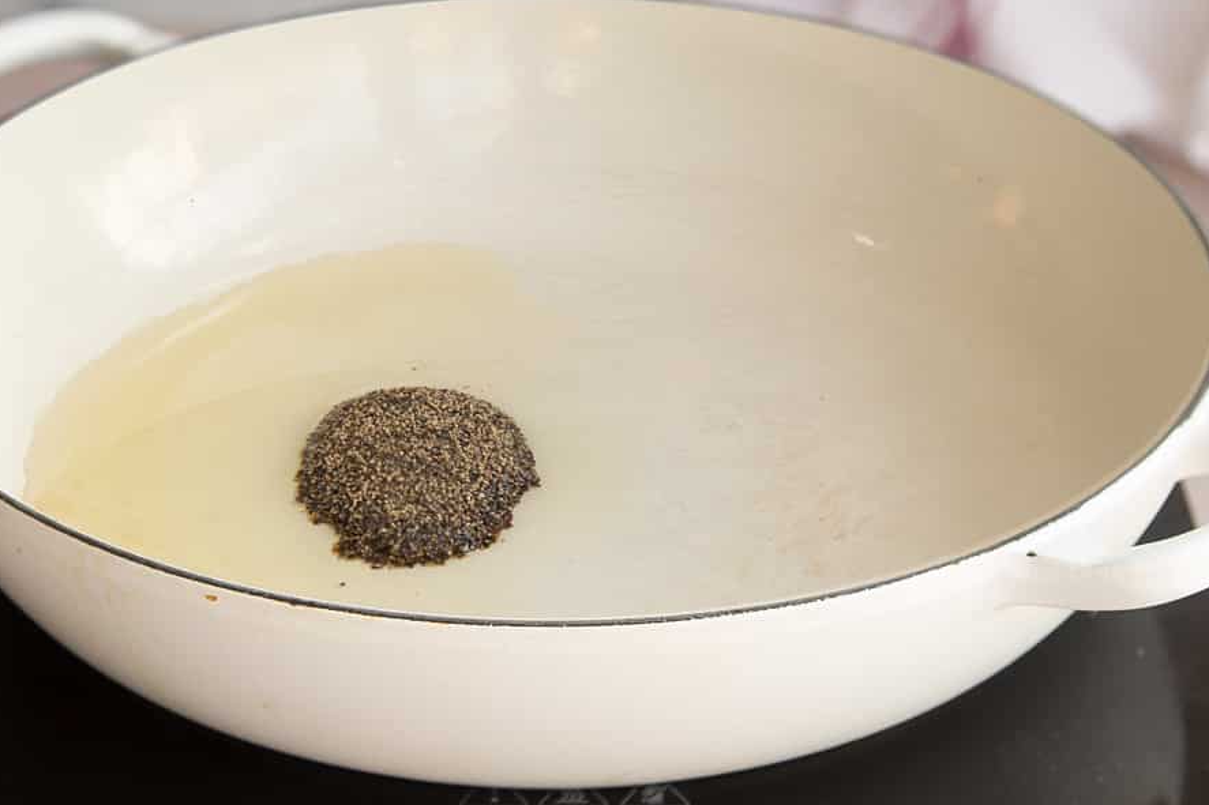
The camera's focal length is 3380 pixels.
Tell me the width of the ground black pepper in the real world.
approximately 53 millimeters
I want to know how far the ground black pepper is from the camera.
approximately 733 millimeters
